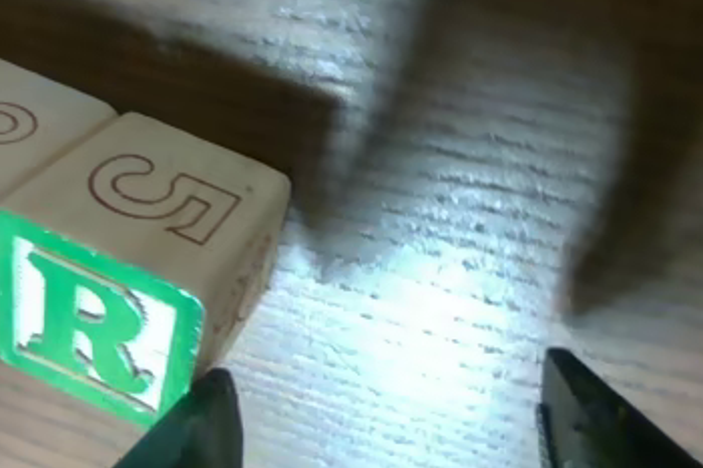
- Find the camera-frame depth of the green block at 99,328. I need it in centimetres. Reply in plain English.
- 8.2 cm.
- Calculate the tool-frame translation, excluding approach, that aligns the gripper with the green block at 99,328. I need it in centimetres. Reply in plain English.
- 3.4 cm left and 1.9 cm up.
